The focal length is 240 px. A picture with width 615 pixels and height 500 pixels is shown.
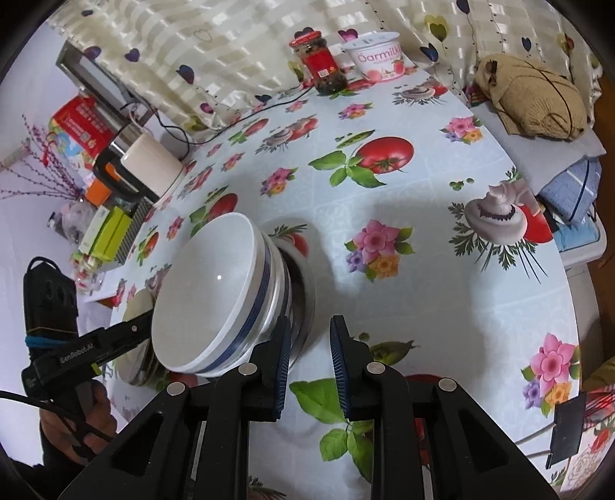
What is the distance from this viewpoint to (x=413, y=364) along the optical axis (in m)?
0.135

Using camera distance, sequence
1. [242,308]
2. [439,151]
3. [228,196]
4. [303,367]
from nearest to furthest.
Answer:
[242,308] → [303,367] → [439,151] → [228,196]

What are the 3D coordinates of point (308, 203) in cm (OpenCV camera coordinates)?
(0.2, -6.4, 25.3)

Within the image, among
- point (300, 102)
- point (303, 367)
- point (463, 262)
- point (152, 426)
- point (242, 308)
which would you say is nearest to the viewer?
point (152, 426)

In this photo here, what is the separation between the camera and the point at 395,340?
14.9 centimetres

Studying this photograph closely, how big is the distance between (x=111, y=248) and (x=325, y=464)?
733mm

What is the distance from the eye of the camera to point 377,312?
0.164 metres

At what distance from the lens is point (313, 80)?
0.367m

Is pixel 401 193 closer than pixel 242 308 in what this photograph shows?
No

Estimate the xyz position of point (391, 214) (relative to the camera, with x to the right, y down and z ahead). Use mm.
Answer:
(74, -41, 195)

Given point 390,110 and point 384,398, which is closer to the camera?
point 384,398

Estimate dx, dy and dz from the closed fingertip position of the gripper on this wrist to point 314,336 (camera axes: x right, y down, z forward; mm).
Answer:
(5, 22, 50)

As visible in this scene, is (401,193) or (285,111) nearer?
(401,193)

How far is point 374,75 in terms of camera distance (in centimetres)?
31.8

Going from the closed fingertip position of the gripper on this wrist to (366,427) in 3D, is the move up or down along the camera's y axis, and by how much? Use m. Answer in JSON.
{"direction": "down", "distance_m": 0.076}

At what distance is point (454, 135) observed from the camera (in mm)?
198

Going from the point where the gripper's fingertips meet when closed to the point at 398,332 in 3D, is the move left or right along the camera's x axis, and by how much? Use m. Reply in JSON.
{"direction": "right", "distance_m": 0.062}

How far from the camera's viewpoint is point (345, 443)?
12.8 centimetres

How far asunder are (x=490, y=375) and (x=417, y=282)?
8.8 cm

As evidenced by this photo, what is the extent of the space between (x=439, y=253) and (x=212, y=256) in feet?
0.573

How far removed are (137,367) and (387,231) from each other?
0.337 meters

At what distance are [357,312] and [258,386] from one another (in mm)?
113

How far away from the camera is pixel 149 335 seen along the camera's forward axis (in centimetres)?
16.5

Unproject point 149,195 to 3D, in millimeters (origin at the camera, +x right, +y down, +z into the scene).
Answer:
(-418, -175, 510)

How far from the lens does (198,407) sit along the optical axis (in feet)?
0.205

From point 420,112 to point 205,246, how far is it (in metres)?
0.302

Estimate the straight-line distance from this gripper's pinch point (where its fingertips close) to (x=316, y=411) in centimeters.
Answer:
7.7
